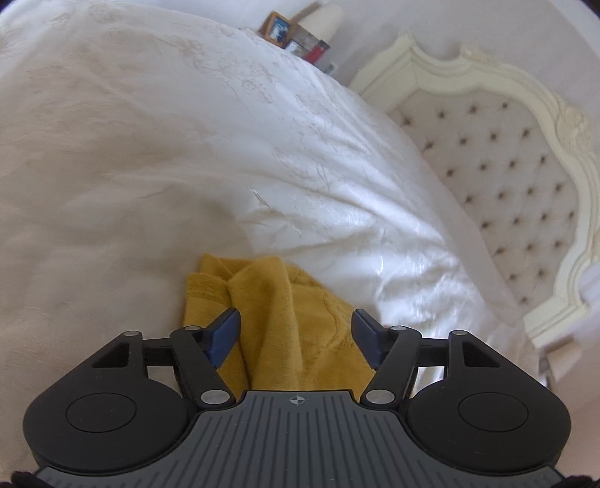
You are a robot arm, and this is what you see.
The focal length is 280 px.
what's the real distance point (x=179, y=364) to point (x=215, y=46)
Answer in cm. Round it. Number only.

49

Give me the depth of point (x=293, y=284). Answer in cm. Round it. Number only.

24

Between point (x=471, y=183) and point (x=183, y=325), which is nearer the lens?

point (x=183, y=325)

What depth would a depth sensor at the camera report for point (x=215, y=46) (cm)? Round it. Number only.

37

Estimate the distance from the camera to point (x=215, y=113). Answer in cm. Round it. Number only.

28

Tell me the distance from the viewpoint to point (x=168, y=274). Answer in cm. Round it. Number only.

17

Please verify whether the lens is less than 11 centimetres from point (x=179, y=364). (yes/no)

Yes.

